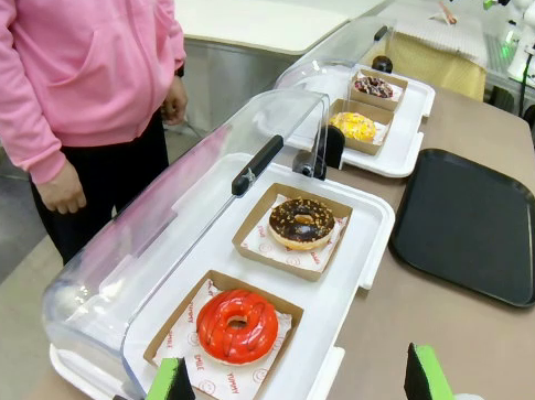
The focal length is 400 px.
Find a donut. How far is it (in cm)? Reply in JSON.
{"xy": [236, 323], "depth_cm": 45.3}
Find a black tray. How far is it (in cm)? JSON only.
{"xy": [467, 228], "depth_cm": 61.7}
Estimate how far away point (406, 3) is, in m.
2.04
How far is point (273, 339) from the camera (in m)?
0.44
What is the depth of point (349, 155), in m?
0.70
